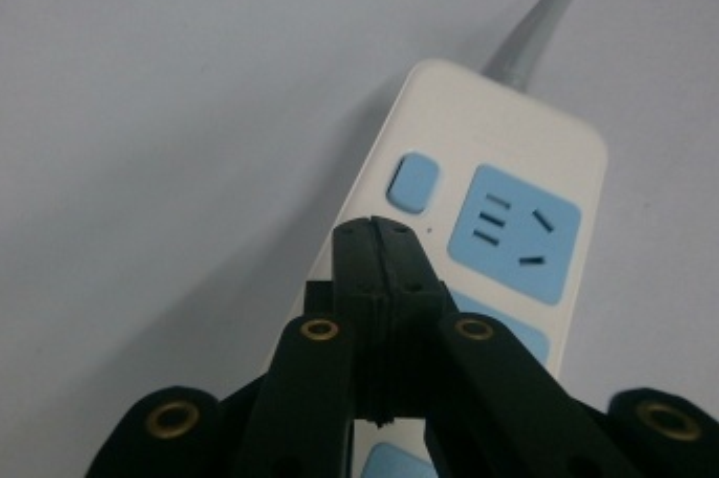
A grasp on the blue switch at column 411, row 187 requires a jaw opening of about 12 mm.
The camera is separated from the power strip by 137 mm.
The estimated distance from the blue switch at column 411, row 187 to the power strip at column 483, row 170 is 24 mm.
